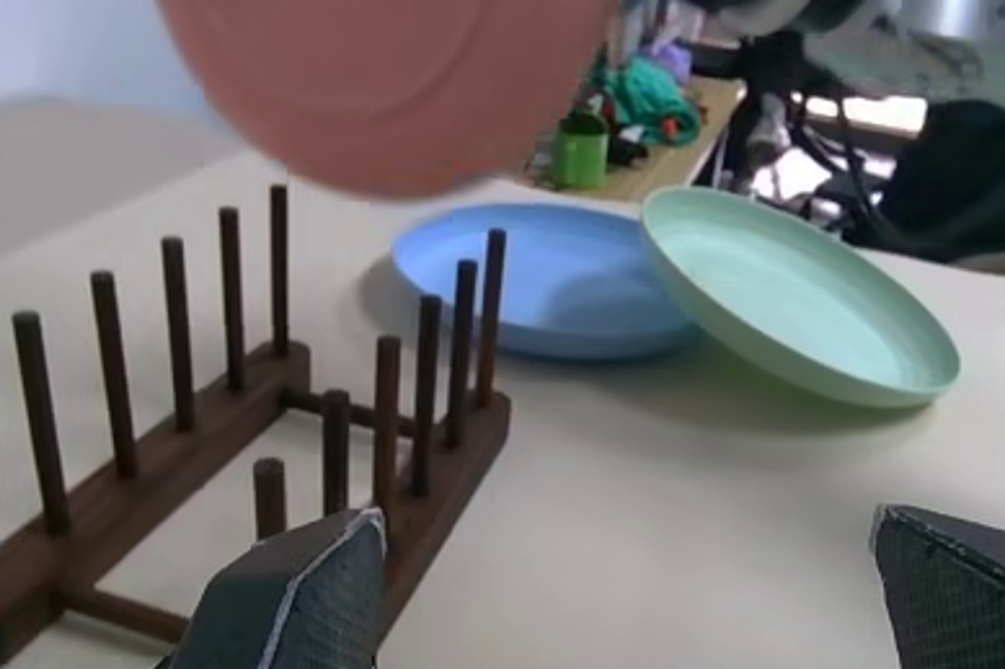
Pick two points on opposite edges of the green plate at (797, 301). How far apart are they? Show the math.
Physical size ≈ 19.2 cm
Endpoints: (645, 220), (950, 383)
Apparent size = sqrt((950 - 645)^2 + (383 - 220)^2) = 346 px
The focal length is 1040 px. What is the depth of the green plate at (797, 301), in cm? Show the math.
Distance from the camera = focal length * physical size / apparent size = 1040 * 19.2 / 346 = 57.7 cm
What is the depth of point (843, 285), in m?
0.63
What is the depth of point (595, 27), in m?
0.34
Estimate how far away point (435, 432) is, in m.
0.42
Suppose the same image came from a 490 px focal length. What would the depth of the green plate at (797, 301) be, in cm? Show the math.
Distance from the camera = focal length * physical size / apparent size = 490 * 19.2 / 346 = 27.2 cm
